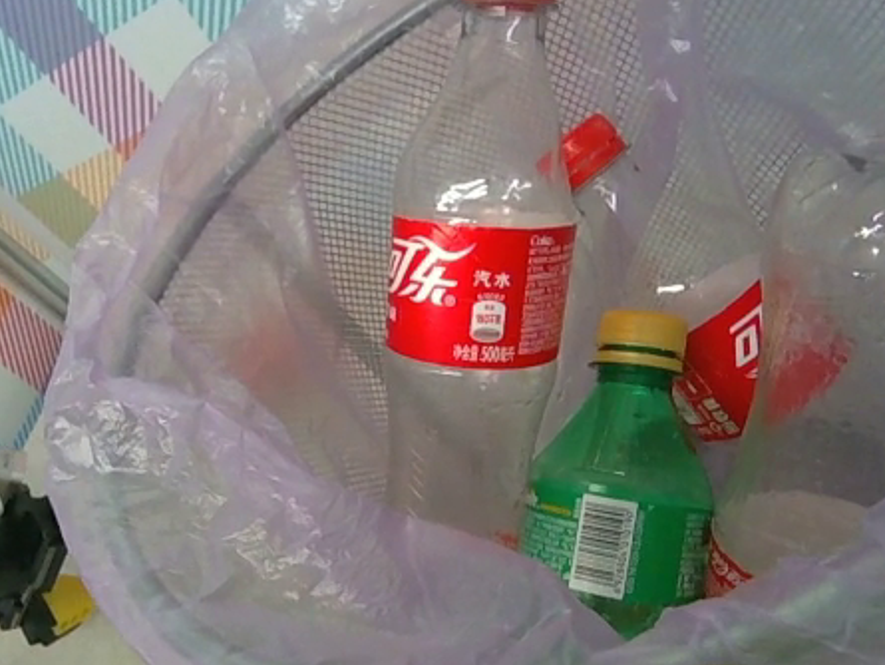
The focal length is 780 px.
Dragging the mouse pointer from the larger red-label bottle near <486, 216> to the yellow cap near <649, 339> in this image, which way would it move, left or right?

right

Which way do you tap the yellow cap near <649, 339>, left or right in this view, to close the gap between it and the larger red-label bottle near <486, 216>?

left

If this photo were flipped upside down, would the yellow cap near <649, 339> appear above the larger red-label bottle near <486, 216>?

yes

Cropping slivers off the image's lower edge, which object is lost sooner, the yellow cap near <649, 339> or the larger red-label bottle near <486, 216>?

the yellow cap

Where, left or right, would the green bottle near <617, 488> be in a top-bottom flipped copy of the picture?

right

